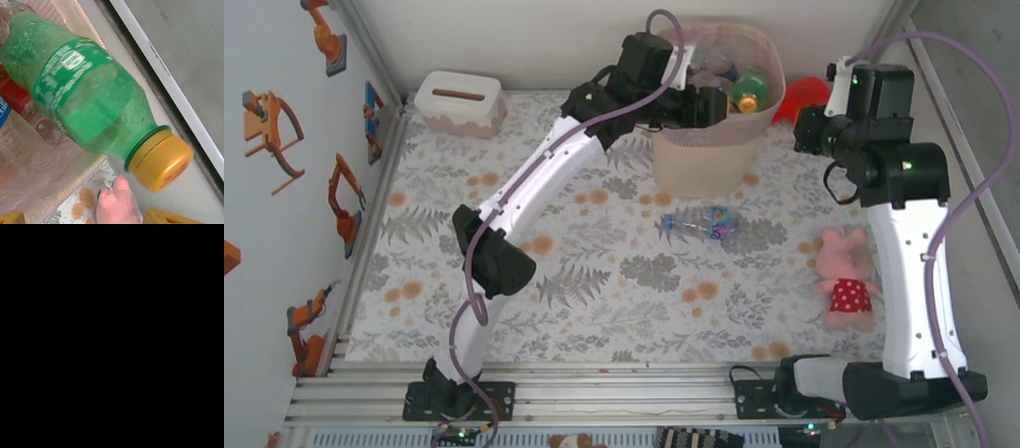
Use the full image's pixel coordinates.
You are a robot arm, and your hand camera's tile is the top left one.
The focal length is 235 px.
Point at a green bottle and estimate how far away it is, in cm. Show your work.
Pixel: (81, 93)
Edges: (62, 130), (123, 68)
Apparent size = sqrt((123 - 62)^2 + (130 - 68)^2) = 87 px
Real size ≈ 5.0 cm
Distance from the camera = focal length * real size / apparent size = 235 * 5.0 / 87 = 13.5 cm
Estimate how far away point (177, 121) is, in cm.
59.6
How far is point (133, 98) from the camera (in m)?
0.122
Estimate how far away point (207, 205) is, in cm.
62.6
